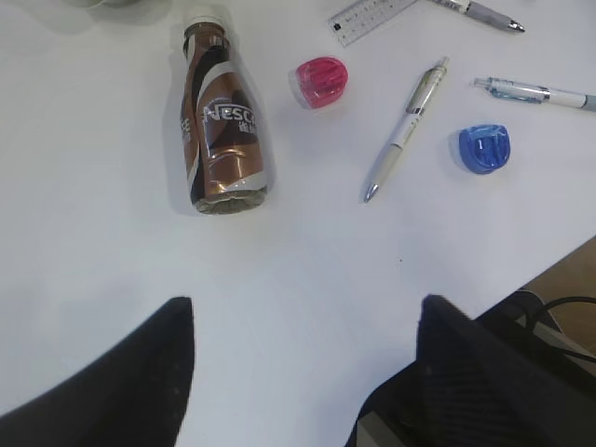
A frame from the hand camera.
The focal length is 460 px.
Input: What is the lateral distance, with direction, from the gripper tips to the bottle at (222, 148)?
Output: Looks like 2.3 inches to the left.
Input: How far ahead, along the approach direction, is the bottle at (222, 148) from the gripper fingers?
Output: 8.7 inches from the fingertips.
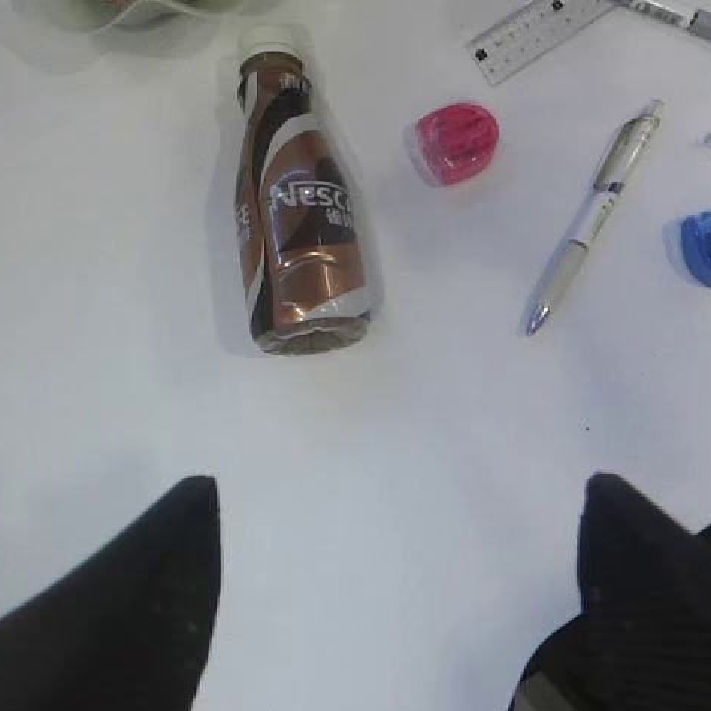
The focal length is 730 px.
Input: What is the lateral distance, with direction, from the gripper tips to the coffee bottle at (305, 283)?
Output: Looks like 1.6 inches to the left.
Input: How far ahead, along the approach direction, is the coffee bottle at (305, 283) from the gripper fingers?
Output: 8.4 inches from the fingertips.
